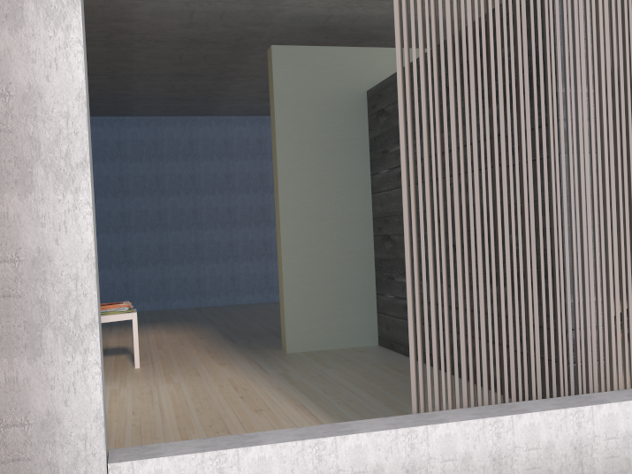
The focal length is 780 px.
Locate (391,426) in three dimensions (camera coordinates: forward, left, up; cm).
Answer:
(275, -27, -67)

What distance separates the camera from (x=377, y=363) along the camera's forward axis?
566 cm

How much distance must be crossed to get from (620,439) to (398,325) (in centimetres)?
321

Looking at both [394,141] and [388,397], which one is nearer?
[388,397]

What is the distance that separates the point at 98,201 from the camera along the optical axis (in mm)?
11200

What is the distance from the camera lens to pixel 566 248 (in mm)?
3101

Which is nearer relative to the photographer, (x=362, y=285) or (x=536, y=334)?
(x=536, y=334)

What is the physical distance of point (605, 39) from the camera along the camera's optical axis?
315 cm

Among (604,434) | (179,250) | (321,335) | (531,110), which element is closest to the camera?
(604,434)

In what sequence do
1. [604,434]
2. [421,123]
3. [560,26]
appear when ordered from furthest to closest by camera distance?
[421,123] → [560,26] → [604,434]

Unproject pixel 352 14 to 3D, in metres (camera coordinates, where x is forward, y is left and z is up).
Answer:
(6.53, -0.30, 1.84)

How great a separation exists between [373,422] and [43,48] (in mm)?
1666

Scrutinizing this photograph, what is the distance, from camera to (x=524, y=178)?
306cm

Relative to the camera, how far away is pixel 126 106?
10491mm

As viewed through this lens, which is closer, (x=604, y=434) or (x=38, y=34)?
(x=38, y=34)

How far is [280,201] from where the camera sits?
643 centimetres

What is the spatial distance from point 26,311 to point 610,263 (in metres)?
2.20

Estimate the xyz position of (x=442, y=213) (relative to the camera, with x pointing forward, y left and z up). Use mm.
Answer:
(2978, -483, 89)

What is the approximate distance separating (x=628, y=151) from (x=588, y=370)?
920 mm

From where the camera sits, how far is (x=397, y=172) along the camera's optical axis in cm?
594

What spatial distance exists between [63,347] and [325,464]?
0.94 meters

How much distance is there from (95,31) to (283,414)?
13.4ft

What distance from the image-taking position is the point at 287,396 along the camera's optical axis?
15.3 feet
